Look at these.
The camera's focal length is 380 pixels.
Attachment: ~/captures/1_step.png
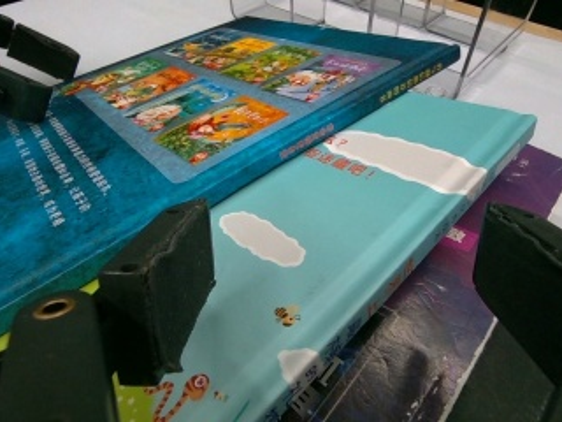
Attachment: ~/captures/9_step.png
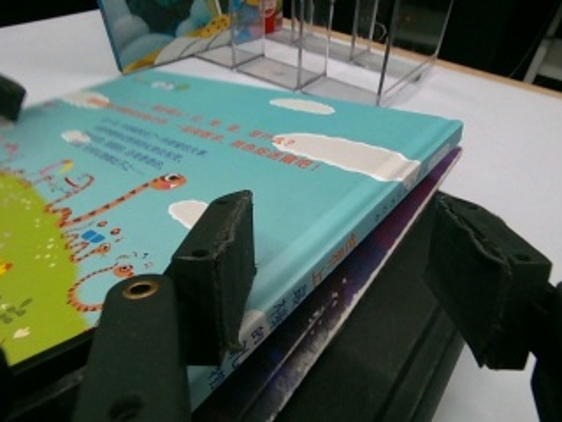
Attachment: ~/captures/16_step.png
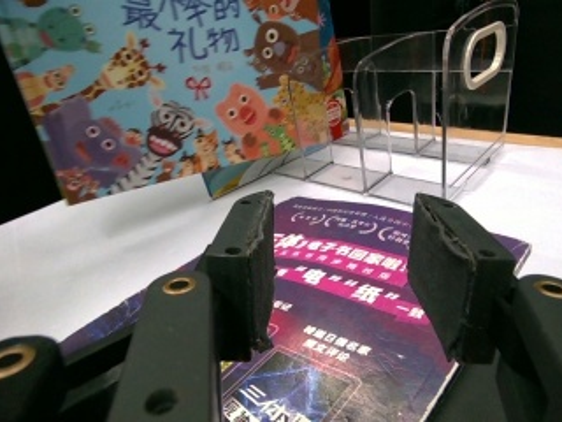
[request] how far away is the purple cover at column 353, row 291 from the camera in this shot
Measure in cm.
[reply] Looks like 19.1 cm.
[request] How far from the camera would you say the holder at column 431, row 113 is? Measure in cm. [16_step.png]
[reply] 41.7 cm.
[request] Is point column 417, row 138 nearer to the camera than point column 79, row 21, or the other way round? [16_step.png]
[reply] Point column 79, row 21 is nearer the lens.
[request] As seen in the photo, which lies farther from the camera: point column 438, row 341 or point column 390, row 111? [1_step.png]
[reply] That would be point column 390, row 111.
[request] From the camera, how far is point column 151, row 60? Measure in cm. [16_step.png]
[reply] Depth: 35.5 cm.
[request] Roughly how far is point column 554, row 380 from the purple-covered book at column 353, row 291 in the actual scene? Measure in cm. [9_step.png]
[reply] Straight line: 7.6 cm.
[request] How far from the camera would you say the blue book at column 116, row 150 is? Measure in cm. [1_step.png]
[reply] Looks like 17.9 cm.
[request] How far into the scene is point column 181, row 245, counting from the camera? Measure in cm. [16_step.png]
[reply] 35.8 cm, roughly.
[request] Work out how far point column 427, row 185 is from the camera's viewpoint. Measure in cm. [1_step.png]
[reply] About 13.0 cm from the camera.
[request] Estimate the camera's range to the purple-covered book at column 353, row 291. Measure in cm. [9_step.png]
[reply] About 13.4 cm.
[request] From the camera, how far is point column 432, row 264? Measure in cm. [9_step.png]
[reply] Estimated at 9.3 cm.
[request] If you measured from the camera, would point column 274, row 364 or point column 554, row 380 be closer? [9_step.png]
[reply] It looks like point column 554, row 380 is nearer.
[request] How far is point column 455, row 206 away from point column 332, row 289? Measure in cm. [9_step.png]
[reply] About 6.0 cm.
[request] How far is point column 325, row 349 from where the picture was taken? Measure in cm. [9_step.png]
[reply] Around 12.2 cm.
